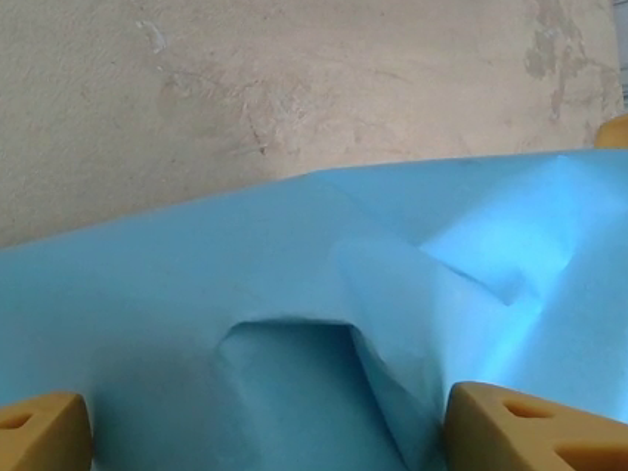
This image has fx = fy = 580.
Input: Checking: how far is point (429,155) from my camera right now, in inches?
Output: 14.3 in
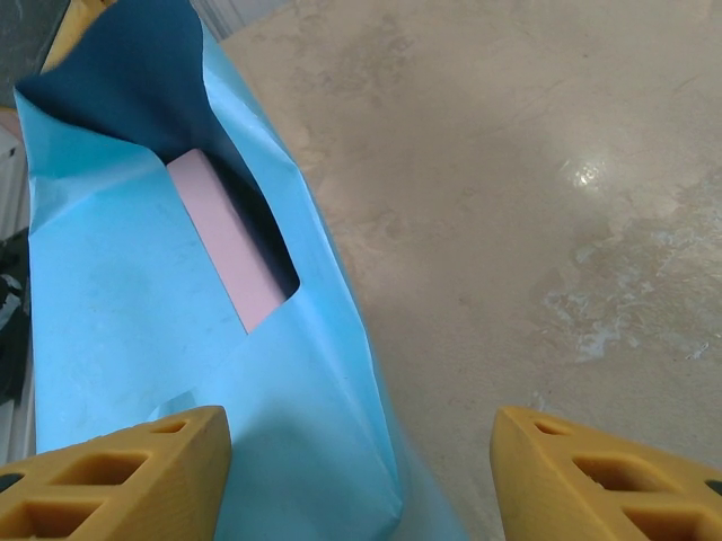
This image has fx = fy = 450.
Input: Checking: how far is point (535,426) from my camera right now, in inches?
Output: 3.2 in
